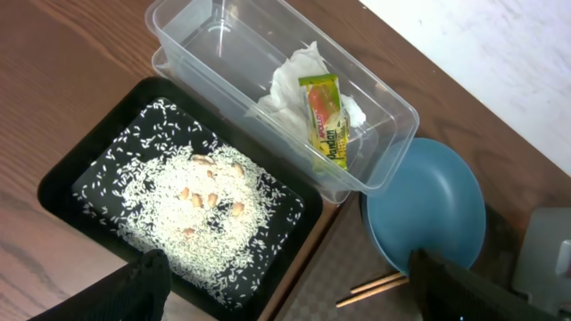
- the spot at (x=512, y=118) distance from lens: 54.4 centimeters
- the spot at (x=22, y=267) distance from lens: 30.5 centimeters
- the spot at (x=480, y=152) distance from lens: 52.6 centimeters
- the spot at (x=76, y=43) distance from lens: 36.7 centimeters
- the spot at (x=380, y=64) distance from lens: 50.0 centimeters
